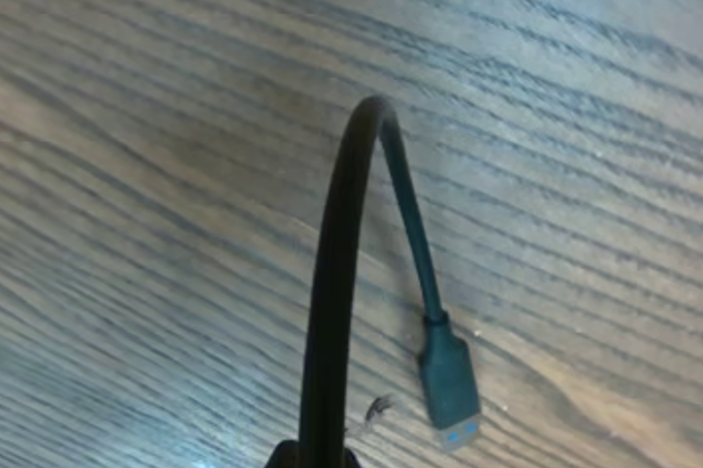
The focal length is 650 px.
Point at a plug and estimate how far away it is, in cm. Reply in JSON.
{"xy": [453, 405], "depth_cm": 19.0}
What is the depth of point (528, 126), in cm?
16.8
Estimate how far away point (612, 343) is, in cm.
18.5
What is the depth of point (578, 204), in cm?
17.4
